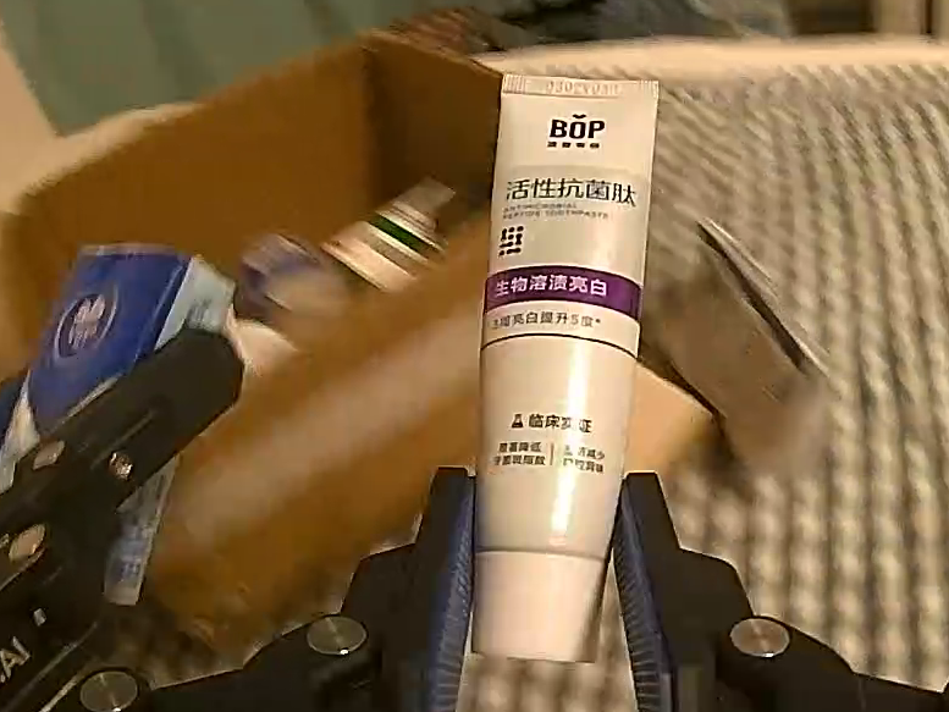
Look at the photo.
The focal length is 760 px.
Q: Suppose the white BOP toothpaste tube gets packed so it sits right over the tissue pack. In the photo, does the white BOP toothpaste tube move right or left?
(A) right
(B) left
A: B
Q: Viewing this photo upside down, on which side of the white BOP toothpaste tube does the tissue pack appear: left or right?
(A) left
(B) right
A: B
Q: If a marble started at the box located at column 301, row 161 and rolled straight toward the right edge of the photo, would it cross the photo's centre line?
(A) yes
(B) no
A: A
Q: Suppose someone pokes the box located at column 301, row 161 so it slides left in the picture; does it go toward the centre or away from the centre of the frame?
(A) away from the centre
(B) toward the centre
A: A
